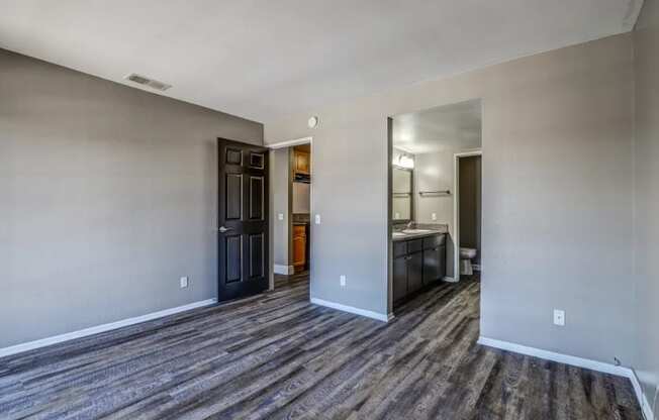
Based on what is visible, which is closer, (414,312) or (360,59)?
(360,59)

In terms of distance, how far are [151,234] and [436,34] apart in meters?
3.37

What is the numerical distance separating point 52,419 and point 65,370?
27.0 inches

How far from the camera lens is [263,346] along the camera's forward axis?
2.80 m

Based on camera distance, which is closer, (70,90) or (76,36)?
(76,36)

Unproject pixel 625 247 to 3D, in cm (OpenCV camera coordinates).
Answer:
(209, 27, 227)

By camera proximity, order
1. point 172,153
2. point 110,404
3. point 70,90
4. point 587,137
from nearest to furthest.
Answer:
point 110,404, point 587,137, point 70,90, point 172,153

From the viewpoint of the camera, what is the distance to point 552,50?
2.51 meters

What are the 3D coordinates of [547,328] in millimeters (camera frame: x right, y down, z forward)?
(1732, 944, 2547)

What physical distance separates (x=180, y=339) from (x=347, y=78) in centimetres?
293

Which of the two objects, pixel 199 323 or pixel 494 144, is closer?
pixel 494 144

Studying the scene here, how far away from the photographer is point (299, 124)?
4.24 meters

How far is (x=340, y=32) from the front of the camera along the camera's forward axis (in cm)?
232

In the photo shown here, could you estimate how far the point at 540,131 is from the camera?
2.56 meters

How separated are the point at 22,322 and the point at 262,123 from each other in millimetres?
3392

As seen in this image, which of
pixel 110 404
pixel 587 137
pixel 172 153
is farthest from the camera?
pixel 172 153

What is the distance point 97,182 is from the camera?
10.2ft

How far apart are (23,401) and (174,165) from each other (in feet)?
7.97

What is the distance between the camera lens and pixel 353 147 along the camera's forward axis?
3717 millimetres

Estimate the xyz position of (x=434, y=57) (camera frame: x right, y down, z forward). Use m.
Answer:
(0.87, -1.28, 2.67)

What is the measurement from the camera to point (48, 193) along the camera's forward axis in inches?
111

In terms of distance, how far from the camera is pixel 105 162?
316 centimetres

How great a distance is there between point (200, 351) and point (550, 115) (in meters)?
3.43
